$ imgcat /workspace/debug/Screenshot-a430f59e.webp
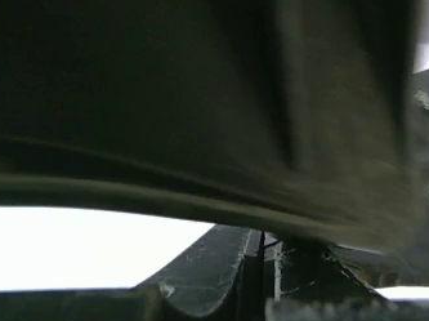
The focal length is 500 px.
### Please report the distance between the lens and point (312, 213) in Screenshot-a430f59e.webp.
I'd say 3.2 inches.

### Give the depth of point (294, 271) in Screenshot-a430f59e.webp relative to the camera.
Somewhere near 3.2 inches.

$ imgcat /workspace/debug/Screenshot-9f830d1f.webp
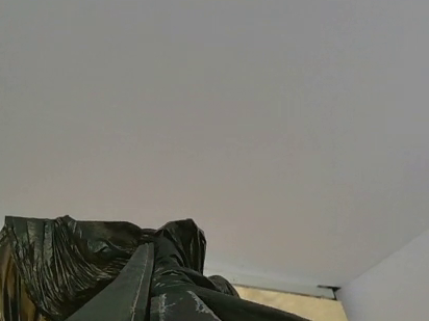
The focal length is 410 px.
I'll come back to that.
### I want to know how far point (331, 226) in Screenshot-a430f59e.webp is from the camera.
Close to 3.3 inches.

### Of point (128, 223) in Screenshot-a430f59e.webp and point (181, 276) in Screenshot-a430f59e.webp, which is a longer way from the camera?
That's point (128, 223) in Screenshot-a430f59e.webp.

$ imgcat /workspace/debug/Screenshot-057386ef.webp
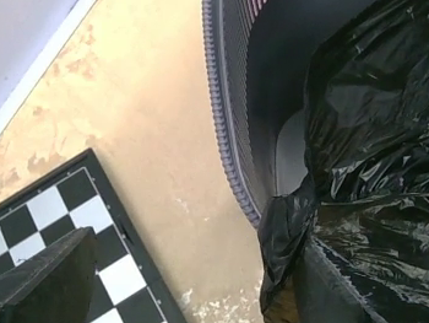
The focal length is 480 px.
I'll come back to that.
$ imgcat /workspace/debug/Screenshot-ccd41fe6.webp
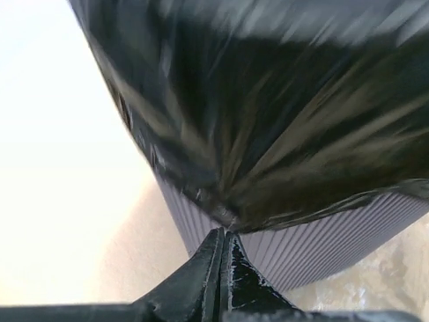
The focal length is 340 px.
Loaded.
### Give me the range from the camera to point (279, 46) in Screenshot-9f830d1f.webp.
Maybe 18.3 inches.

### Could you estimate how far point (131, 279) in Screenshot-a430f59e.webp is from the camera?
Approximately 22.2 inches.

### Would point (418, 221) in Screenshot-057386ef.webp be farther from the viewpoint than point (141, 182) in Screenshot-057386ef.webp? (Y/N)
N

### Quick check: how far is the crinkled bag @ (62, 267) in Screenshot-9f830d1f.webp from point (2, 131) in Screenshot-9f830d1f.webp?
15.1 inches or so.

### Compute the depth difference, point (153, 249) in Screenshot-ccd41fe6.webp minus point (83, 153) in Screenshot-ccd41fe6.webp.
Estimated -2.8 inches.

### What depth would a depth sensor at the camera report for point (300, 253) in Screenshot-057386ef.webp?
I'd say 5.2 inches.

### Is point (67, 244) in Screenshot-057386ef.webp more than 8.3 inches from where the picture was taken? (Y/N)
N

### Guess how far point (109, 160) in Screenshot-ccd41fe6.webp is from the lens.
Roughly 16.4 inches from the viewpoint.

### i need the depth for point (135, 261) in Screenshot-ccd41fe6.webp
Maybe 13.5 inches.

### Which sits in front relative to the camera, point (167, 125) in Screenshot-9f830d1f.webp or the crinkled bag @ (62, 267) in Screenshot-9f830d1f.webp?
Going with the crinkled bag @ (62, 267) in Screenshot-9f830d1f.webp.

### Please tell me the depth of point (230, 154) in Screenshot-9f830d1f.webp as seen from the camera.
I'd estimate 22.4 inches.

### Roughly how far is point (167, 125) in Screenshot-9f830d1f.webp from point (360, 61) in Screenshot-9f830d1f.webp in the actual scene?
About 9.5 inches apart.

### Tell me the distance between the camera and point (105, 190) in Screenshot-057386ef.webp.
Depth: 19.3 inches.

